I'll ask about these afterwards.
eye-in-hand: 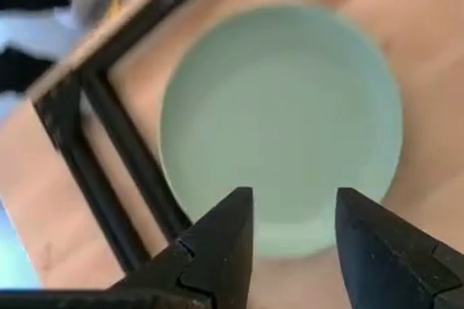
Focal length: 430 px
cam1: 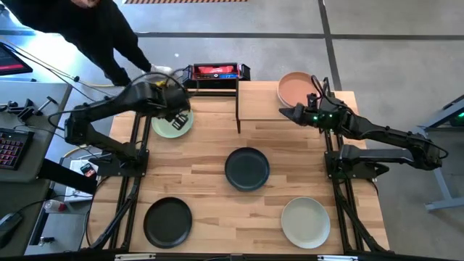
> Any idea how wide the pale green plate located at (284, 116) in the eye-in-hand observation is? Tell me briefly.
Something like 19.8 centimetres.
